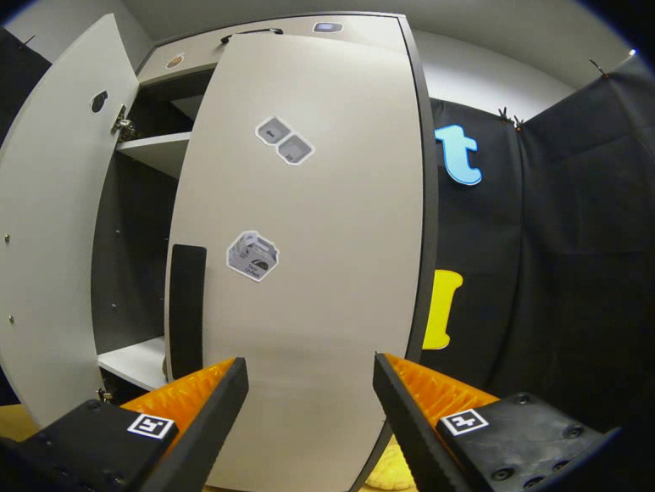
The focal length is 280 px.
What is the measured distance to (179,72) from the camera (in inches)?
13.50

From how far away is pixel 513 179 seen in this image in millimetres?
875

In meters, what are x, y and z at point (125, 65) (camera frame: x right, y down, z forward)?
(-0.373, -0.391, 0.288)

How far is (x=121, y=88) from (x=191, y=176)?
1.058 feet

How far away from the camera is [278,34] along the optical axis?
1.052 ft

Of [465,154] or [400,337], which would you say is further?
[465,154]

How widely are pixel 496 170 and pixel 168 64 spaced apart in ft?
3.689

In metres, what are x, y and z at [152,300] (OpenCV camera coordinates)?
(-0.402, 0.149, 0.523)

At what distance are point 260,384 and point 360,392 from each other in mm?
116

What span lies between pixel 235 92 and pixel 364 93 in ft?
0.561

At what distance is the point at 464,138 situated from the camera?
2.972ft

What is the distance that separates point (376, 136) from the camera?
0.286 metres

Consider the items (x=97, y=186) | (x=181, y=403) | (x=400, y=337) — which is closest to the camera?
(x=181, y=403)

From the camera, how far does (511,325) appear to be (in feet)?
2.721

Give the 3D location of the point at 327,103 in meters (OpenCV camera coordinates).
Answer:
(0.004, -0.196, 0.290)

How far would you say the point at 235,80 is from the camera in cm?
29.3

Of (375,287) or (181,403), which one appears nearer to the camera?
(181,403)

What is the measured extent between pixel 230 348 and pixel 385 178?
0.274 meters

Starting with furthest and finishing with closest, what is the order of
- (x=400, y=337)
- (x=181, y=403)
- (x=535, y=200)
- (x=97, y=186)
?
(x=535, y=200) > (x=97, y=186) > (x=400, y=337) > (x=181, y=403)

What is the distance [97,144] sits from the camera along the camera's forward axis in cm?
30.1

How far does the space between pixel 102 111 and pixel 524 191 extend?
51.76 inches

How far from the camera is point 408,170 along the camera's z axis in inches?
11.11
